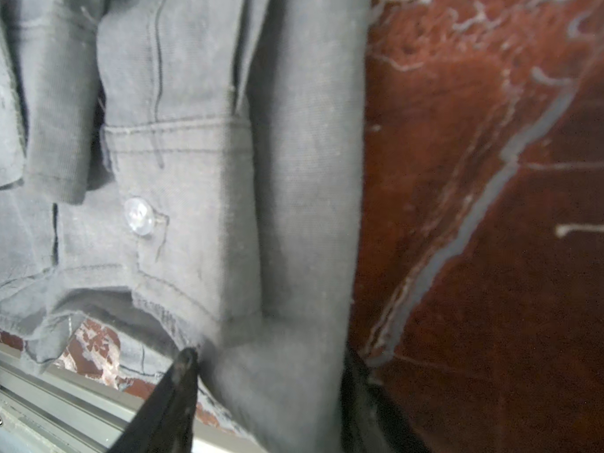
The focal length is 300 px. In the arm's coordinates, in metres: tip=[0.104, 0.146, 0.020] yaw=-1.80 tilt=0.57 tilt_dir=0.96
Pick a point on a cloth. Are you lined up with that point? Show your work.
Cloth: at (194, 108)
Going straight down, the gripper lands at: (260, 362)
Offset right in the image ≈ -0.017 m
Offset up in the image ≈ 0.072 m
Image right, in the arm's axes = (cos(yaw), sin(yaw)) = (cos(-1.80), sin(-1.80)) = (-0.227, -0.974)
Image up, in the arm's axes = (-sin(yaw), cos(yaw)) = (0.974, -0.227)
Move = offset right · image right + offset up · image up = -0.017 · (-0.227, -0.974) + 0.072 · (0.974, -0.227) = (0.074, 0.000) m
Goal = tip + move = (0.104, 0.146) + (0.074, 0.000) = (0.178, 0.146) m
Length of the move = √(0.074² + 0.000²) = 0.074 m
Lined up (within 0.02 m)? 0.074 ≥ 0.02, so no
